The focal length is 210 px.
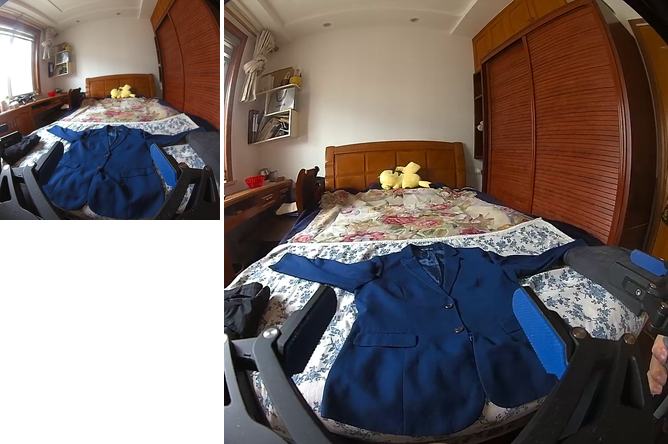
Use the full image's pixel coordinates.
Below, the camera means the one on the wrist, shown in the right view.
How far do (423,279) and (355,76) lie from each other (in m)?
2.200

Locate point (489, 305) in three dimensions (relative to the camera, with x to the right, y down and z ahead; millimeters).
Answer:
(112, 209, 494)

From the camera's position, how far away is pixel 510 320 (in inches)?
16.88

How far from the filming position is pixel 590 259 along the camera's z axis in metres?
0.560

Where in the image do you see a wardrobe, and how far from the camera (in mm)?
(565, 137), 995 mm

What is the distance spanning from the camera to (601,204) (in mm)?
823

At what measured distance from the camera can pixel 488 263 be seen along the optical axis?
2.270ft

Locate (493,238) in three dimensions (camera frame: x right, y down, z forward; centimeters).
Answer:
(21.5, 7.4, 93.6)

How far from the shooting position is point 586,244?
0.742 metres

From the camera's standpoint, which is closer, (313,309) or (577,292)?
(313,309)

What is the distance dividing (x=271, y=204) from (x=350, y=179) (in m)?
0.831

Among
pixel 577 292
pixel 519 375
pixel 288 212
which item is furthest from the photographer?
pixel 288 212

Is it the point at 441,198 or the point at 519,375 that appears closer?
the point at 519,375

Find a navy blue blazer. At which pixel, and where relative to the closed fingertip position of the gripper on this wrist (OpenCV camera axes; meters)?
(428, 328), offset (-0.022, 0.188, 0.277)

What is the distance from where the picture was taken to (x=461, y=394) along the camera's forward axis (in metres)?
0.251

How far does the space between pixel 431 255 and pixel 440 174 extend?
60.05 inches

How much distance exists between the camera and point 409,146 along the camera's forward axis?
2045 mm

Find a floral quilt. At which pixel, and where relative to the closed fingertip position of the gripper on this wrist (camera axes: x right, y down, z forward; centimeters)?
(414, 215), offset (-19.0, -8.0, 121.7)

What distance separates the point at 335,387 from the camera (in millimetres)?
221

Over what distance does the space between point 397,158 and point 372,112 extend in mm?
578
